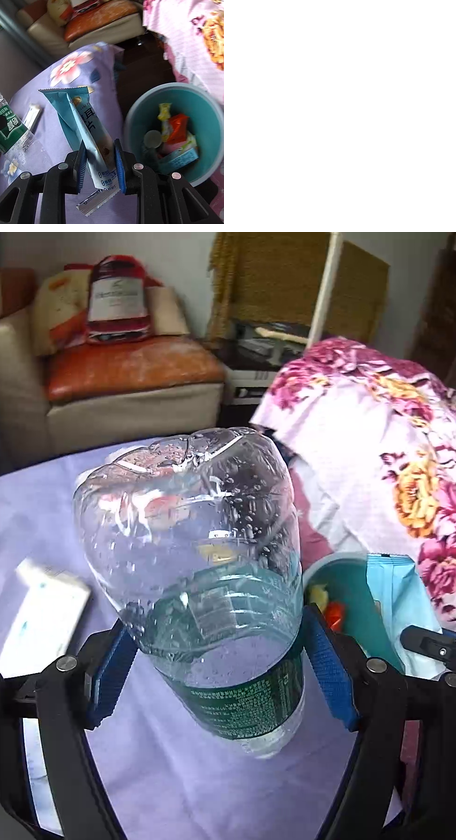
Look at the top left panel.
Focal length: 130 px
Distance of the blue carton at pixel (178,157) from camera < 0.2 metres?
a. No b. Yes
a. No
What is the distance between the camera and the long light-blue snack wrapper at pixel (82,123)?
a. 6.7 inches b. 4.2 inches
b. 4.2 inches
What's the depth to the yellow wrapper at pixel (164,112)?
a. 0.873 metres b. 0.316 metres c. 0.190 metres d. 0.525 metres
b. 0.316 metres
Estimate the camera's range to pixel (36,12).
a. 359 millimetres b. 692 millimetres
b. 692 millimetres
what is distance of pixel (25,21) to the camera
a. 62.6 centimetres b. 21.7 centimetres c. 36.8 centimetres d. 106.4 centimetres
a. 62.6 centimetres
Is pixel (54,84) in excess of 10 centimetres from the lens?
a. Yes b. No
a. Yes
